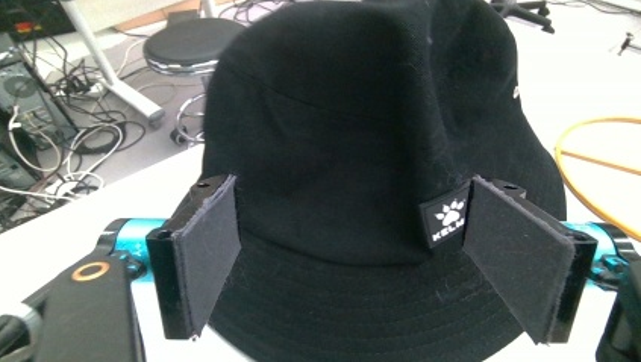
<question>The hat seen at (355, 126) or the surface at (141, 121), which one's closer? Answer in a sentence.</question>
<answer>The hat seen at (355, 126) is nearer.</answer>
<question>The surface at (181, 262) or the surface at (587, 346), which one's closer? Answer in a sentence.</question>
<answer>The surface at (181, 262) is nearer.</answer>
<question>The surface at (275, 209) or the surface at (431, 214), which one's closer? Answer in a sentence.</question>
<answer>The surface at (431, 214) is nearer.</answer>
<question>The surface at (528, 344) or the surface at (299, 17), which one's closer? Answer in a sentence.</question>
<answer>The surface at (299, 17) is nearer.</answer>
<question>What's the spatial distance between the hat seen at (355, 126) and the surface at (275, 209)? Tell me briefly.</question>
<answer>About 0.068 m apart.</answer>
